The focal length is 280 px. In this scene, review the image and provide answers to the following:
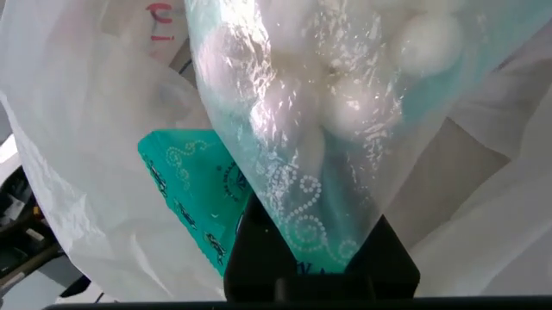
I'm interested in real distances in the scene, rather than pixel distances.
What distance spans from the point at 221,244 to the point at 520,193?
6.52 inches

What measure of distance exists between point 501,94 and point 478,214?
79mm

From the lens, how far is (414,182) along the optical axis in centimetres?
19.3

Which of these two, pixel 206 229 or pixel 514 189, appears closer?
pixel 206 229

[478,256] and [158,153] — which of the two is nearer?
[158,153]

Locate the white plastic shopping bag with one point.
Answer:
[78,172]

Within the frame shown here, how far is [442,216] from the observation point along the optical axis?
0.604 feet

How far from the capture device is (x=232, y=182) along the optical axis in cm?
9.1

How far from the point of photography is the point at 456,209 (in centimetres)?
17.9

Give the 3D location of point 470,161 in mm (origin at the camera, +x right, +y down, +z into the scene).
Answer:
(131, 5, 188)

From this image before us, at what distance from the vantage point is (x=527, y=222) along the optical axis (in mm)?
144

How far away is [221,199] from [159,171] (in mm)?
23

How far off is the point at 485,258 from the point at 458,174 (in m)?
0.060

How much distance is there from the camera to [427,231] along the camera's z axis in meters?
0.183

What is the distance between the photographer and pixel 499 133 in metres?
0.183

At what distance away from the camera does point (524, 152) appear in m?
0.168

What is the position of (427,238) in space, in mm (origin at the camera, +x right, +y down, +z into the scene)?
(97, 54, 179)

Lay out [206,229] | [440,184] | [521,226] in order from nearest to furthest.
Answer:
[206,229]
[521,226]
[440,184]
